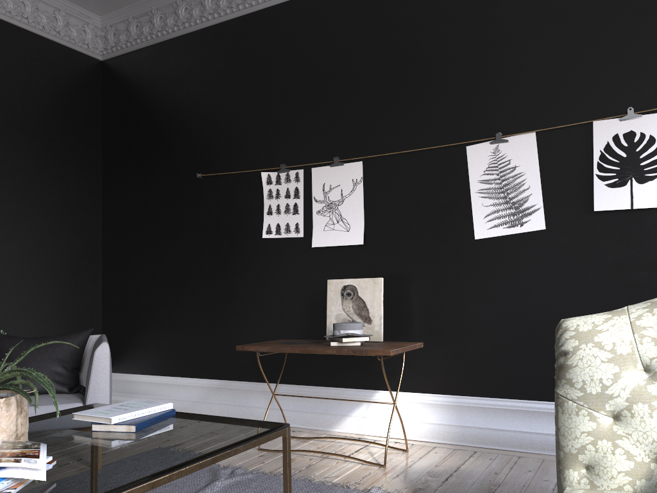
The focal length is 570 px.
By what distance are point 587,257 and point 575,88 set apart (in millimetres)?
1088

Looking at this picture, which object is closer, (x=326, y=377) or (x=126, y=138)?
(x=326, y=377)

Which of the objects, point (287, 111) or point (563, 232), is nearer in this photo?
point (563, 232)

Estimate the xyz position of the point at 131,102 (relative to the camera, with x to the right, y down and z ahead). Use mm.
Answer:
(-1965, -1548, 5667)

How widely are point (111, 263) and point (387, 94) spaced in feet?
10.6

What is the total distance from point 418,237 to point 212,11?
2855mm

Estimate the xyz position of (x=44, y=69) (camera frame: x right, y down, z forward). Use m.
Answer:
(-2.66, -1.76, 5.33)

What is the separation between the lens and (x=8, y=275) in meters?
4.92

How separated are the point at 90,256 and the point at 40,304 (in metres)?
0.71

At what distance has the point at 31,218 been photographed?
514 cm

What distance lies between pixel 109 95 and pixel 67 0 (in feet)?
3.01

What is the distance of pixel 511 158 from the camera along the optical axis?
151 inches

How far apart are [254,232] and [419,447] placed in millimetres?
2197

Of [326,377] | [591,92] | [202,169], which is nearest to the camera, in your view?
[591,92]

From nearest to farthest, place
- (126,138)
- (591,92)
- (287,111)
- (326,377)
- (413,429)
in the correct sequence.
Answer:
1. (591,92)
2. (413,429)
3. (326,377)
4. (287,111)
5. (126,138)

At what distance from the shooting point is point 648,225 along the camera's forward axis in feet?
11.2

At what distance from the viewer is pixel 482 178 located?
12.9 feet

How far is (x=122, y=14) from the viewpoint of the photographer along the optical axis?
564 cm

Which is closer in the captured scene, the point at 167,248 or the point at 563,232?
the point at 563,232

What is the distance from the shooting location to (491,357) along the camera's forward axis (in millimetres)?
3844

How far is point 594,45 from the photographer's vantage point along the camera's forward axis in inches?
142

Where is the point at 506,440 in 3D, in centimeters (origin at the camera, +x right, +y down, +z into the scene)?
(117, 120, 373)

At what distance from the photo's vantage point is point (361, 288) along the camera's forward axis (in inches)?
158
